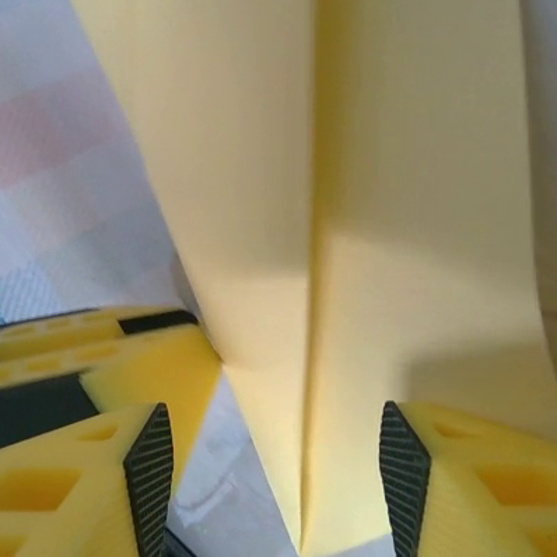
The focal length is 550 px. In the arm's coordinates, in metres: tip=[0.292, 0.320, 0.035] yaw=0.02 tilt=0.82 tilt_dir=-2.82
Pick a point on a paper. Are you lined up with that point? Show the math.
Paper: pixel (315, 235)
Going straight down, the gripper lands at: (362, 350)
Offset right in the picture ≈ -0.014 m
Offset up in the picture ≈ 0.021 m
Picture right, in the arm's axes = (cos(yaw), sin(yaw)) = (cos(0.02), sin(0.02)) = (1.000, 0.020)
Picture up, in the arm's axes = (-sin(yaw), cos(yaw)) = (-0.020, 1.000)
Move = offset right × picture right + offset up × picture up = -0.014 × (1.000, 0.020) + 0.021 × (-0.020, 1.000) = (-0.014, 0.021) m
New position = tip + move = (0.292, 0.320) + (-0.014, 0.021) = (0.278, 0.341) m
Length of the move = √((-0.014)² + 0.021²) = 0.025 m
Lined up (within 0.02 m)? 0.025 ≥ 0.02, so no
